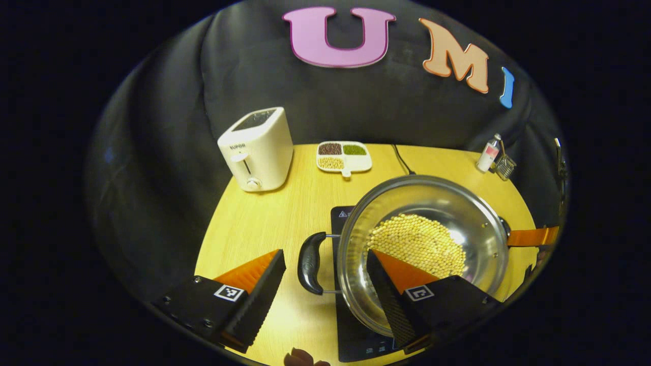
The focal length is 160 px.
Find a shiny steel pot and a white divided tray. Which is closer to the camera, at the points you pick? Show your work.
Shiny steel pot: pixel (424, 243), depth ≈ 19.3 cm
White divided tray: pixel (344, 156), depth ≈ 43.8 cm
Comparison: 19.3 < 43.8
Answer: shiny steel pot
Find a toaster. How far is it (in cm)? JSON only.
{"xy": [257, 150], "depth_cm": 27.1}
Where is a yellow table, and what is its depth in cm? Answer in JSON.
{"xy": [254, 223], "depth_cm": 29.7}
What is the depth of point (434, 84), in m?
0.316
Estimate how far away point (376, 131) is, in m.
0.484
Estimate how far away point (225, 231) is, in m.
0.281
